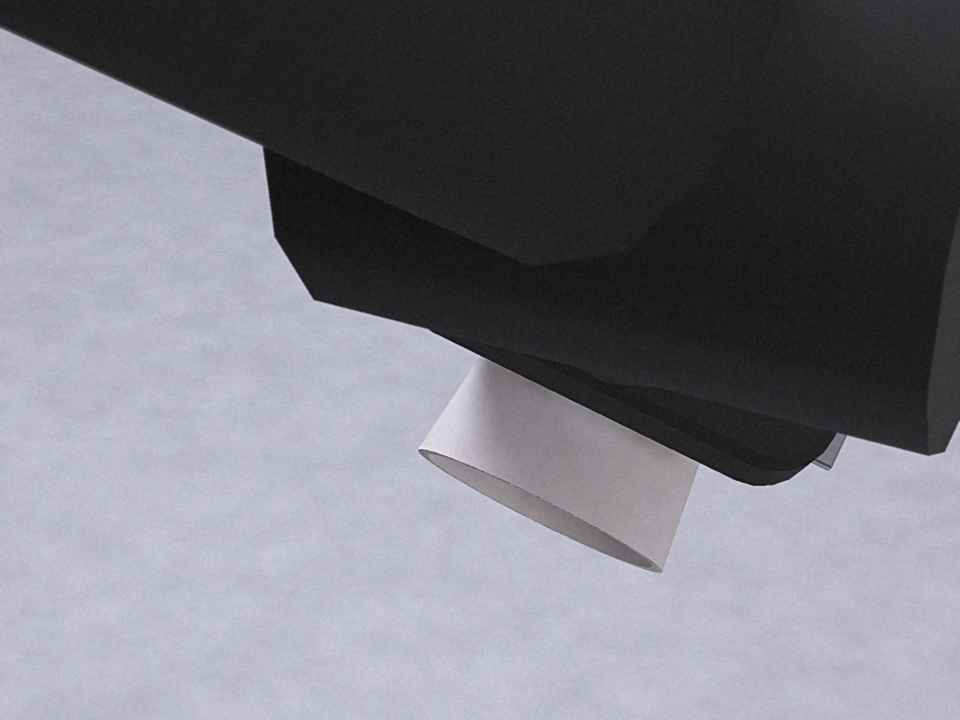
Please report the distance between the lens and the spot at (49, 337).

About 7.2 feet.

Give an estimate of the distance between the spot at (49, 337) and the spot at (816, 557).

About 3.0 feet.

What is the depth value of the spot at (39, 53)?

About 10.2 feet.

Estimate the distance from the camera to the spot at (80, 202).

About 8.4 feet.

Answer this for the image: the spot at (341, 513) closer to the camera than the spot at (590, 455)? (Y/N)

N.

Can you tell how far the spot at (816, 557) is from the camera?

About 6.2 feet.

